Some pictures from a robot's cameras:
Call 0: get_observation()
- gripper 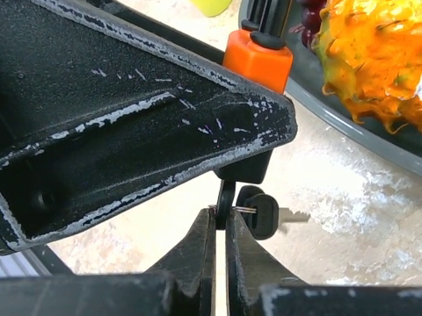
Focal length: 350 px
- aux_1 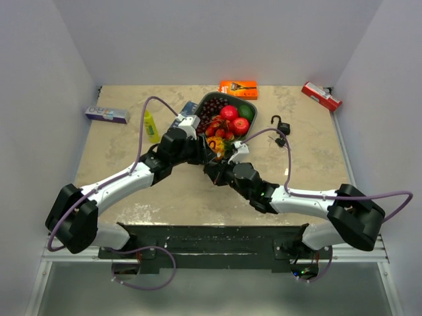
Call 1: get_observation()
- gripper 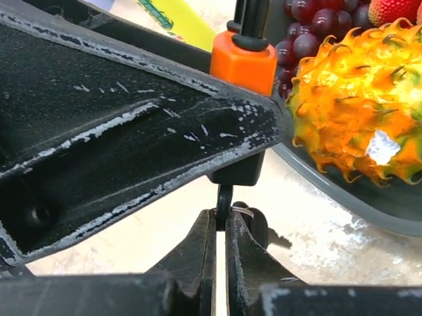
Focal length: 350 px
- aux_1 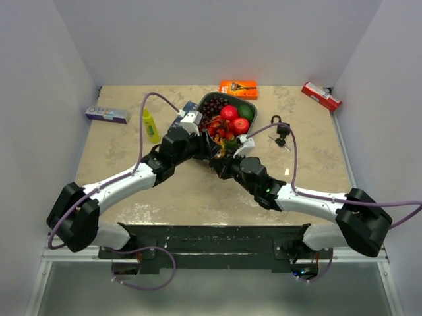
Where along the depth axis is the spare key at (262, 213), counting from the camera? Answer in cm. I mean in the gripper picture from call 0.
15.1 cm

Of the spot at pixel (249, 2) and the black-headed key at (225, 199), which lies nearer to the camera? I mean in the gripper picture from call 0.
the black-headed key at (225, 199)

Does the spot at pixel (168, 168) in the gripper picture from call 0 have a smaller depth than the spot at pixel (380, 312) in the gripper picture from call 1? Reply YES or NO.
NO

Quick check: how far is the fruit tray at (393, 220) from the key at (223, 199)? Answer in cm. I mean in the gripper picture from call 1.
11.7 cm

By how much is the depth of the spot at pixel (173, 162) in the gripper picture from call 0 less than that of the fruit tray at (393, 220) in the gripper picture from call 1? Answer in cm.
8.8 cm

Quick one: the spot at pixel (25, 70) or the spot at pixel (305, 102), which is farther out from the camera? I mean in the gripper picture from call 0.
the spot at pixel (305, 102)

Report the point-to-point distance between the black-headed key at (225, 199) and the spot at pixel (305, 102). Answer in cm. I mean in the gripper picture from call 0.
11.5 cm

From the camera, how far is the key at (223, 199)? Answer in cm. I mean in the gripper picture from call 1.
12.7 cm

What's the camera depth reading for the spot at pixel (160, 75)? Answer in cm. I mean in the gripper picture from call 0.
9.1 cm

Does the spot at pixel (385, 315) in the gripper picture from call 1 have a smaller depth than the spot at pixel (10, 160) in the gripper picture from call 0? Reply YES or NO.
YES

